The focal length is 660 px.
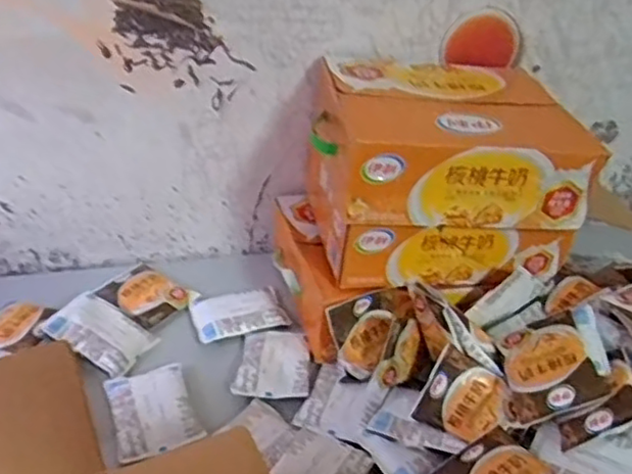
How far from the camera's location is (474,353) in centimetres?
78.3

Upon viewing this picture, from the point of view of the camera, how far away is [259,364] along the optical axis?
2.837ft

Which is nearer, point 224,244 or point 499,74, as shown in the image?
point 499,74

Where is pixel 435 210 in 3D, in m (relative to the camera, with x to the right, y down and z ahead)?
(0.140, -0.031, 0.780)

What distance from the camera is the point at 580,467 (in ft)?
2.187

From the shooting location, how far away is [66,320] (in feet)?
2.892

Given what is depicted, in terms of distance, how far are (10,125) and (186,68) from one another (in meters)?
0.258

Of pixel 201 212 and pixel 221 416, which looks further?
pixel 201 212

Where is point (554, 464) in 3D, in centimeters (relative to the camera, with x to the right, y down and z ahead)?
(24.4, 23.2, 67.8)

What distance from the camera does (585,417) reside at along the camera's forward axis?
2.232ft

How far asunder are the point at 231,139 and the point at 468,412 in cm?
51.5

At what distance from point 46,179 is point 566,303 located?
748mm

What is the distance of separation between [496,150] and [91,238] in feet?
2.101

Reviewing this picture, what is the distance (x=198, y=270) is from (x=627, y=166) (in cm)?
75.7

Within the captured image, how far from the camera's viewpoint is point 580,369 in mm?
723

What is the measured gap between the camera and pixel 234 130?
985 millimetres

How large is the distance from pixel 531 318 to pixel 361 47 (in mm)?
438

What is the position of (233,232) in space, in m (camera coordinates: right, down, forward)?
(-0.136, -0.008, 1.091)

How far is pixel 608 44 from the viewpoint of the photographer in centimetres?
99.5

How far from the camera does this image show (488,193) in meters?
0.779

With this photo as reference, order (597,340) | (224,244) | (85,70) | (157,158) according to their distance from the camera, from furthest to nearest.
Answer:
(224,244), (157,158), (85,70), (597,340)

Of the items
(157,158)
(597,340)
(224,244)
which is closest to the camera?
(597,340)
